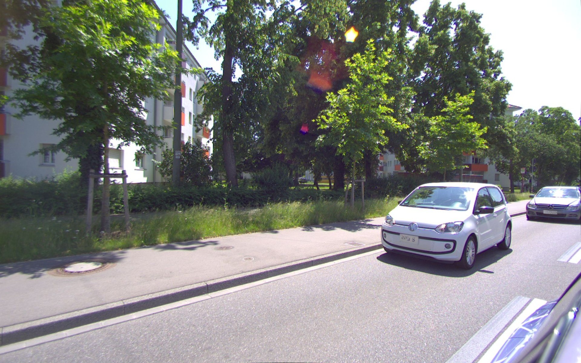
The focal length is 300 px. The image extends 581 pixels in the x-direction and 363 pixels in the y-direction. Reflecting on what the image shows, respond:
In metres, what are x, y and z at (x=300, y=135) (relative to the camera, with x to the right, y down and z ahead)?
(0.88, -2.60, 19.13)

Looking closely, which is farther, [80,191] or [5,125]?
[5,125]

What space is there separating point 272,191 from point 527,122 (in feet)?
136

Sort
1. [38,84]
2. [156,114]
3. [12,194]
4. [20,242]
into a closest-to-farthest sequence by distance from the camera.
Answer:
1. [20,242]
2. [38,84]
3. [12,194]
4. [156,114]

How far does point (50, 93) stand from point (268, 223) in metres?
5.24

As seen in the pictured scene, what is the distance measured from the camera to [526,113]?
146 feet

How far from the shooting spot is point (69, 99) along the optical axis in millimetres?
5779

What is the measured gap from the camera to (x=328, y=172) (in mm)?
29260

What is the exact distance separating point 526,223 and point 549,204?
212 cm

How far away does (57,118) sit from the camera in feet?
19.2

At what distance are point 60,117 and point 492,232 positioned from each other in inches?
345

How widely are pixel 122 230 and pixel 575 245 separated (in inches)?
413

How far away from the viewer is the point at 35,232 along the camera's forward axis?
513cm

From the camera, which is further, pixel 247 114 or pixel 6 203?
pixel 247 114

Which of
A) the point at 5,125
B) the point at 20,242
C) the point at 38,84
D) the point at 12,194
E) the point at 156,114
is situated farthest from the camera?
the point at 156,114

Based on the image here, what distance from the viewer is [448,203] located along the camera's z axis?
7.03 metres

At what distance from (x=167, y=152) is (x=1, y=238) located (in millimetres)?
9016

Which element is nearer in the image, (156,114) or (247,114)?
(247,114)

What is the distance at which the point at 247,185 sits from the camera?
13055 millimetres

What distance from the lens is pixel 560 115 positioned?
4292 centimetres

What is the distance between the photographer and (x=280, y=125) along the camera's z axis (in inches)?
772

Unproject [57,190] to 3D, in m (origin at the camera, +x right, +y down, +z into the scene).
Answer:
(-6.76, 0.36, 8.85)

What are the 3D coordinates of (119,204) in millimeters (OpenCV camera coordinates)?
(-5313, 819, 9522)
